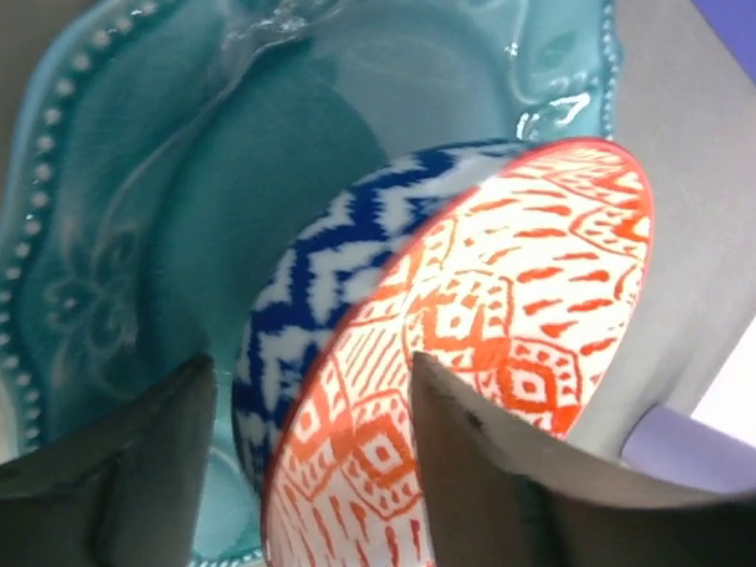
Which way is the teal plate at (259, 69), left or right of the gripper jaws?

Left.

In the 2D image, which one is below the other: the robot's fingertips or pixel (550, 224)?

The robot's fingertips.

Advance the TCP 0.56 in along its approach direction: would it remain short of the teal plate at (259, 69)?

Yep.

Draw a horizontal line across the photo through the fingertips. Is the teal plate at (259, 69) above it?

Yep.

